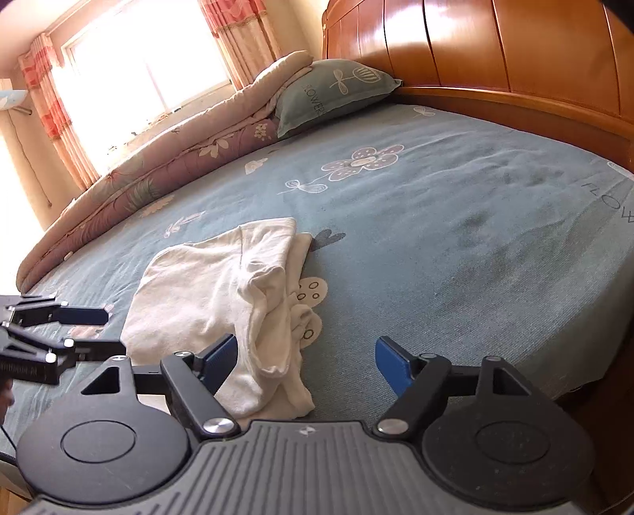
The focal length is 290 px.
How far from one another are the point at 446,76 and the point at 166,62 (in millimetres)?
2578

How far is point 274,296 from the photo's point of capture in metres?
0.195

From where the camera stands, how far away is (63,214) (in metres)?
1.007

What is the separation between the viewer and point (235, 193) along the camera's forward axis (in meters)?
0.622

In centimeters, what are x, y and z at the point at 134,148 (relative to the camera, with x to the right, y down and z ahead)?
(-158.7, -113.9, 222.6)

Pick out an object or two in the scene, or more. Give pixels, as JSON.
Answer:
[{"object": "curtained window", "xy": [131, 59]}]

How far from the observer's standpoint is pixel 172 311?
24.5 centimetres

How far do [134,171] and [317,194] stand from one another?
2.943ft

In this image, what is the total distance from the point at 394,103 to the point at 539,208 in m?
0.811

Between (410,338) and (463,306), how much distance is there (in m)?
0.048

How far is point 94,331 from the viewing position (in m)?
0.374

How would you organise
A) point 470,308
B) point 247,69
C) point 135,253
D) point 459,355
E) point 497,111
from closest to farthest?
point 459,355, point 470,308, point 497,111, point 135,253, point 247,69

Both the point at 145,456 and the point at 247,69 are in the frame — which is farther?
the point at 247,69

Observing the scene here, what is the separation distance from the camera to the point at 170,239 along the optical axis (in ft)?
1.857

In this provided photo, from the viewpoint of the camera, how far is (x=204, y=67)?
207.1 centimetres

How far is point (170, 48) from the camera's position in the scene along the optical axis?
6.215ft

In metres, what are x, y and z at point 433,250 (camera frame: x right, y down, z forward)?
(0.115, -0.019, 0.251)
